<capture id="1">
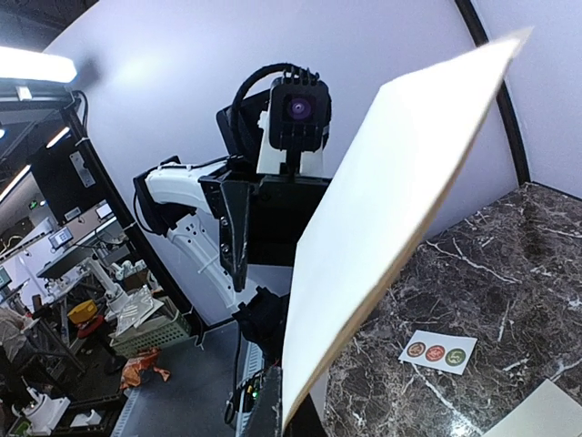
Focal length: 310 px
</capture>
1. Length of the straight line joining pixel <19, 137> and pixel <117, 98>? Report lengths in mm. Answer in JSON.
{"value_mm": 4077}
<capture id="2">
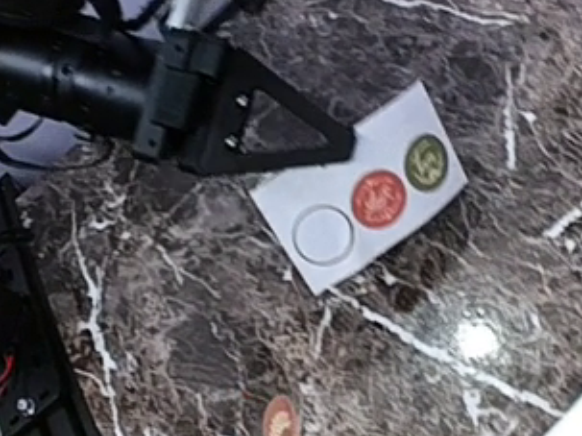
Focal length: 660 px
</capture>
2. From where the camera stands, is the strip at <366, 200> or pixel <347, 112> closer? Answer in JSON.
{"value": "strip at <366, 200>"}
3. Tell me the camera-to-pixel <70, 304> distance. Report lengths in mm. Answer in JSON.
{"value_mm": 513}
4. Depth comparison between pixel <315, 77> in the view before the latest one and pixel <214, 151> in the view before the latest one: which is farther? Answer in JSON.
{"value": "pixel <214, 151> in the view before the latest one"}
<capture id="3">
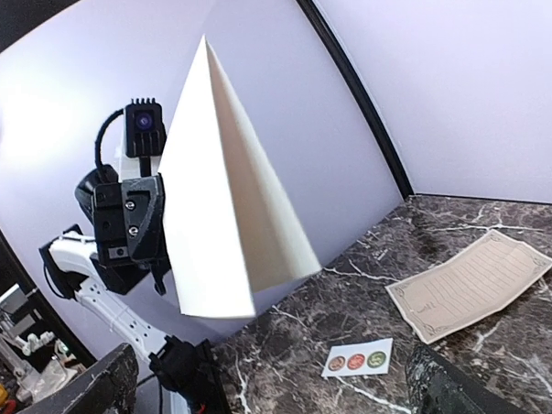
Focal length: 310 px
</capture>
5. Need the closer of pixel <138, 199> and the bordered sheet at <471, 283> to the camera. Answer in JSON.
{"value": "pixel <138, 199>"}
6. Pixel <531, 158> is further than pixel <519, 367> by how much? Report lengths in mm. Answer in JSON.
{"value_mm": 213}
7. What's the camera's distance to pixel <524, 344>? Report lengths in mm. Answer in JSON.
{"value_mm": 295}
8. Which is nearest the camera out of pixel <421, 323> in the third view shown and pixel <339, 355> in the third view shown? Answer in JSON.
{"value": "pixel <421, 323> in the third view shown"}
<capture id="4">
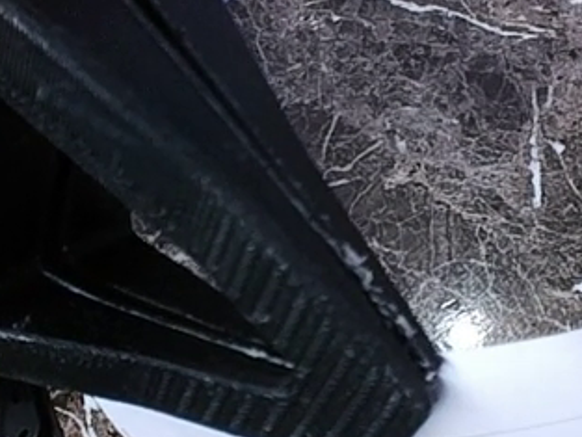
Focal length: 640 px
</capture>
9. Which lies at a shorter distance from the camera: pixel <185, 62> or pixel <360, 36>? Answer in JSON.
{"value": "pixel <185, 62>"}
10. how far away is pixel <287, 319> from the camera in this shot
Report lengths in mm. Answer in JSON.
{"value_mm": 68}
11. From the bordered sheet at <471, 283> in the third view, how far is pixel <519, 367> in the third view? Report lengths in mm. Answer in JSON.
{"value_mm": 188}
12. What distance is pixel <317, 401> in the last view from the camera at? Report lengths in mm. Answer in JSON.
{"value_mm": 72}
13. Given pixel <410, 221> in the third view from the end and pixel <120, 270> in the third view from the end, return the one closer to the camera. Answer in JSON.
{"value": "pixel <410, 221> in the third view from the end"}
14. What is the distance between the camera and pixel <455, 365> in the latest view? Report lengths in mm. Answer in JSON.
{"value_mm": 71}
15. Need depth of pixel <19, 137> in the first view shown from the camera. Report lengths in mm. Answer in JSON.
{"value_mm": 3080}
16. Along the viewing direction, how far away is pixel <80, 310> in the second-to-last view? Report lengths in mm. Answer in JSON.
{"value_mm": 645}
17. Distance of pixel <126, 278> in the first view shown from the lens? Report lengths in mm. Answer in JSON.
{"value_mm": 1201}
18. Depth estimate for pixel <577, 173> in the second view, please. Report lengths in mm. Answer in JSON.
{"value_mm": 368}
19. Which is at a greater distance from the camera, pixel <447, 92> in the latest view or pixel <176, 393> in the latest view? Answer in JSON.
{"value": "pixel <447, 92> in the latest view"}
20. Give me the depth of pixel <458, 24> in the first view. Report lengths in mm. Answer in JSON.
{"value_mm": 594}
